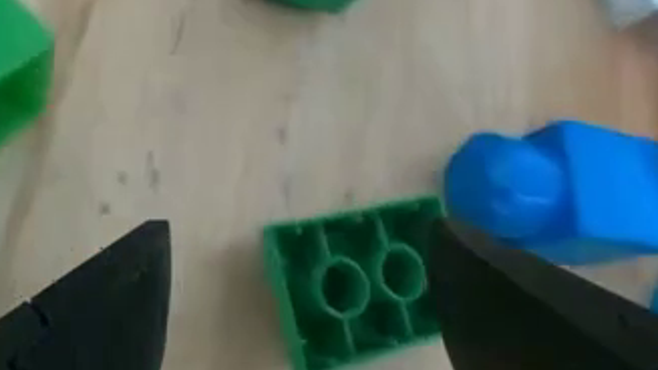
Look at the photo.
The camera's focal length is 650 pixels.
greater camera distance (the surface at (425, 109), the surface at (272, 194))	surface at (425, 109)
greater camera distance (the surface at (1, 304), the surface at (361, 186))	surface at (361, 186)
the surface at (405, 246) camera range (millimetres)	155
